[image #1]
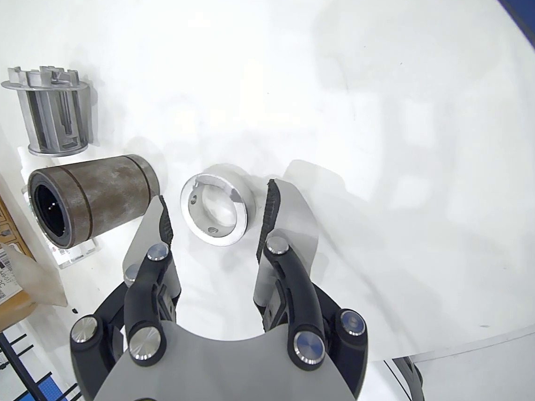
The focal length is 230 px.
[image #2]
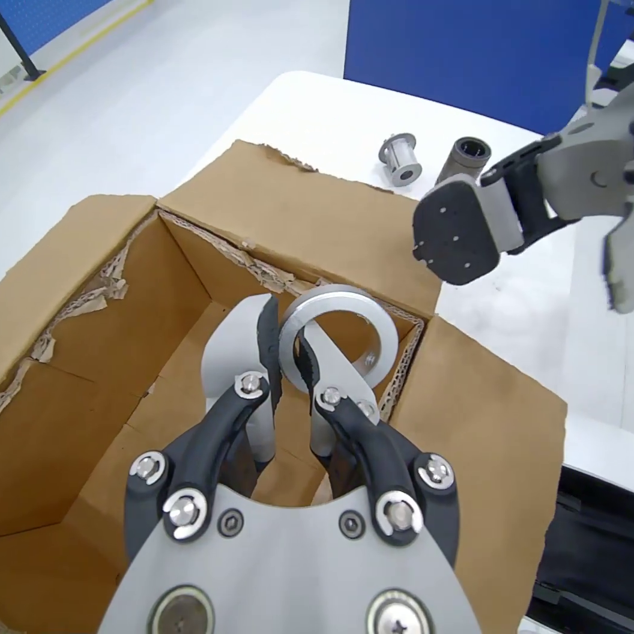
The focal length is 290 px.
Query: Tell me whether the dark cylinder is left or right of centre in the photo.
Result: right
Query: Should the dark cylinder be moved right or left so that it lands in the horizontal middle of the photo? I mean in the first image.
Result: right
